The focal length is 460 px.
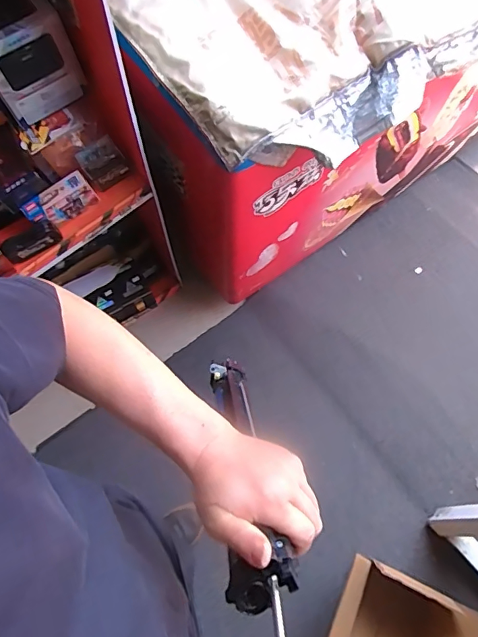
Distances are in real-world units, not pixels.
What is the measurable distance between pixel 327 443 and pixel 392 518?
251mm

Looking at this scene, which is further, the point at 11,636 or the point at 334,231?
the point at 334,231

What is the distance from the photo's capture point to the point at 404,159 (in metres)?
1.395

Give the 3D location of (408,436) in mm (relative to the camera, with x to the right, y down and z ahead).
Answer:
(489, 328, 1371)

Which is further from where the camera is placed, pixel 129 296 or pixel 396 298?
pixel 396 298

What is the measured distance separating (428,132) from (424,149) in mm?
96

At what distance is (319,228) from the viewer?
54.19 inches

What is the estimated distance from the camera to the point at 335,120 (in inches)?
35.23

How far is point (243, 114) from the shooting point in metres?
0.800

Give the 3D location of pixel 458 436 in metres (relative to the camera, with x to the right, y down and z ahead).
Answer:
(0.626, 0.326, 1.364)

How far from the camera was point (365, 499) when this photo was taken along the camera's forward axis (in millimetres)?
1338

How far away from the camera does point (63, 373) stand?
0.421 metres

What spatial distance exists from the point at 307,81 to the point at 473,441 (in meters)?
1.091

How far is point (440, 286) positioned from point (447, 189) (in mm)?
450

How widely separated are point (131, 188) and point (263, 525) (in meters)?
0.868

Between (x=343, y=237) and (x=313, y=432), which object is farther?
(x=343, y=237)

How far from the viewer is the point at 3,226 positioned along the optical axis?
41.61 inches

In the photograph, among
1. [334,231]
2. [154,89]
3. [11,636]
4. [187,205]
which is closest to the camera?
[11,636]

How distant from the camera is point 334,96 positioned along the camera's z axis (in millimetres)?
871

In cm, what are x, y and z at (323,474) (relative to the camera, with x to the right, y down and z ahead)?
(23.8, 42.7, 134.4)

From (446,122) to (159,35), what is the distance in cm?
97.6

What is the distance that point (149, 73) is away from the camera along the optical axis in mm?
862

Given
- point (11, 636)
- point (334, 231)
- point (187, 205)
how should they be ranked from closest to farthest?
point (11, 636)
point (187, 205)
point (334, 231)
